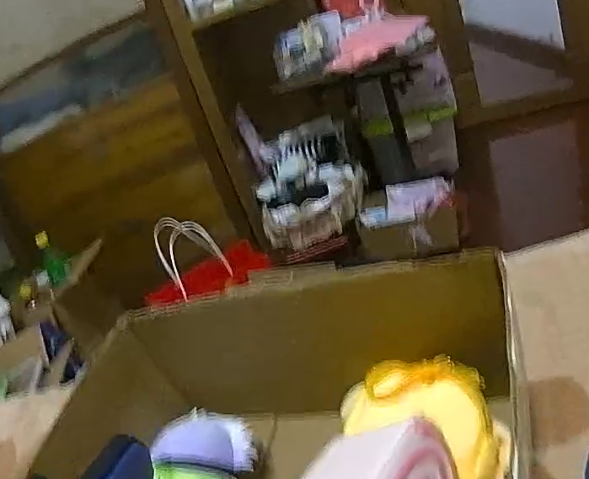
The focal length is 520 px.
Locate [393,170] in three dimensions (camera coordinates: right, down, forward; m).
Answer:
(0.292, -0.209, 1.539)

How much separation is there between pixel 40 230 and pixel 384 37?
1124mm

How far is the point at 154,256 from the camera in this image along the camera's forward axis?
4.968ft

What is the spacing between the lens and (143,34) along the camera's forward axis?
4.117ft

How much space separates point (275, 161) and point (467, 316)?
1.147m

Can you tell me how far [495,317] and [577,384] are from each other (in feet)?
0.280

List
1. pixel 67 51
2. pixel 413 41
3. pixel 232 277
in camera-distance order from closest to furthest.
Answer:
pixel 232 277, pixel 413 41, pixel 67 51

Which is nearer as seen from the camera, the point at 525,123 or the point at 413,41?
the point at 413,41

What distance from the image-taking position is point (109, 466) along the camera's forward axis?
9.5 cm

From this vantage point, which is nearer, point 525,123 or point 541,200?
point 541,200

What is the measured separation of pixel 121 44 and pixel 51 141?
340mm

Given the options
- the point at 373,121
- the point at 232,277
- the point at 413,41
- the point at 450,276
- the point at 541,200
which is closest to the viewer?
the point at 450,276

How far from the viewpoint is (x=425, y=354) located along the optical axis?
275mm

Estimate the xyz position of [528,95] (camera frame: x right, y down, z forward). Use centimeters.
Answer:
(90.7, -59.3, 186.6)

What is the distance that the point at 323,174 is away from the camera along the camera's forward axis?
129.3 cm

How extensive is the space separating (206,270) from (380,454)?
78.4 cm

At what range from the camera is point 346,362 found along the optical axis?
297 mm

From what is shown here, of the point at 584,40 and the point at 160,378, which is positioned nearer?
the point at 160,378

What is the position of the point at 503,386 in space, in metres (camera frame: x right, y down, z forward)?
(0.118, 0.083, 0.270)

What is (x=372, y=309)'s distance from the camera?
269 millimetres

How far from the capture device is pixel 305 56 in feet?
4.052

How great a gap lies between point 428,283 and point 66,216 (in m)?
1.427

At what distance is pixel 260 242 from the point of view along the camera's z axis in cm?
138.6
